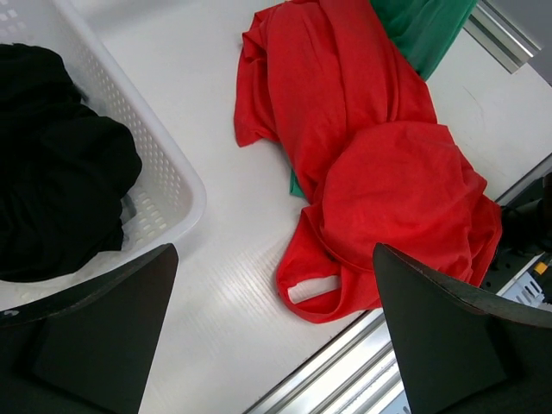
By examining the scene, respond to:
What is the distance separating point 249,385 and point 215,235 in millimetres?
171

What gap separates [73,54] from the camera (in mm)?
380

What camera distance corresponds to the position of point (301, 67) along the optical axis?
1.355 ft

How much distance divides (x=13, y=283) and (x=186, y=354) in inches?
7.87

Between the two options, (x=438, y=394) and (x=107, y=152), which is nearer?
(x=438, y=394)

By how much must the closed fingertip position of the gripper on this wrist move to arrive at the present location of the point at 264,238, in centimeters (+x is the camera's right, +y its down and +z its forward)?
(-1.5, 1.5, 26.5)

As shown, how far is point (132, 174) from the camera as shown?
0.36 m

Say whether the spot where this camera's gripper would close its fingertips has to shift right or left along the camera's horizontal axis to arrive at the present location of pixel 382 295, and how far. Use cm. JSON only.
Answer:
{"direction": "right", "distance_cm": 4.5}

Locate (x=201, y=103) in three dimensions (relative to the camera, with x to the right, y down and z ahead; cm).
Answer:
(-10.4, -14.6, 45.6)

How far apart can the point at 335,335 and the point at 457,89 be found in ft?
1.36

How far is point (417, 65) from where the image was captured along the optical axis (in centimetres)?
40.6

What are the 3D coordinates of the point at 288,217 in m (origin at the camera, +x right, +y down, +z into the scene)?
(0.013, 0.007, 0.425)

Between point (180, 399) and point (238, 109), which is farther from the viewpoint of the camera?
point (238, 109)

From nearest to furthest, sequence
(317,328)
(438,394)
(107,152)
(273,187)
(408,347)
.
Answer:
1. (438,394)
2. (408,347)
3. (107,152)
4. (317,328)
5. (273,187)

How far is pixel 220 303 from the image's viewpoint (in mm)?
386

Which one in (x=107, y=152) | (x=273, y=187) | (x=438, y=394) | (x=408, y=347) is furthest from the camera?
(x=273, y=187)

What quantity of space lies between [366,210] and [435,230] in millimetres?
94

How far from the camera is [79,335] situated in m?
0.08

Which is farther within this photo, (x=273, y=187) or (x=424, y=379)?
(x=273, y=187)

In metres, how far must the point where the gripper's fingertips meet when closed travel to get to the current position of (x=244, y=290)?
0.26

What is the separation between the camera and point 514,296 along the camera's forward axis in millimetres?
431

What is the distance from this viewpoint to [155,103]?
0.45 metres

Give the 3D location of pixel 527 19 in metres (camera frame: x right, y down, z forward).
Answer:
(0.399, -0.308, 0.536)

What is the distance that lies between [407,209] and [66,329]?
1.230 ft

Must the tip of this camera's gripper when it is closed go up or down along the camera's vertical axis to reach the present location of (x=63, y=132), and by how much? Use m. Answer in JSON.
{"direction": "up", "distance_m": 0.091}

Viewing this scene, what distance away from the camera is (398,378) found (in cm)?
38.4

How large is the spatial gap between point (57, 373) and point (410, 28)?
0.47m
